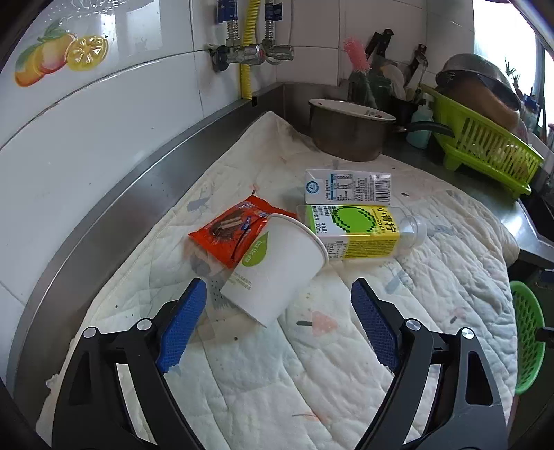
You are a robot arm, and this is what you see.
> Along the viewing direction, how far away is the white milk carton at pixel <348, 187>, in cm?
23.7 cm
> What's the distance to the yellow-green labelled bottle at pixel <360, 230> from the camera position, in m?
0.206 m
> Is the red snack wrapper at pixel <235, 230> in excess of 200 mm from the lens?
Yes
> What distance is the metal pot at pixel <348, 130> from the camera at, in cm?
34.3 cm
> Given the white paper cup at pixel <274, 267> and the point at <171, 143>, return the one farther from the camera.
The point at <171, 143>
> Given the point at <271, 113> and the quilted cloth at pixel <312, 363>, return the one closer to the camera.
The quilted cloth at pixel <312, 363>
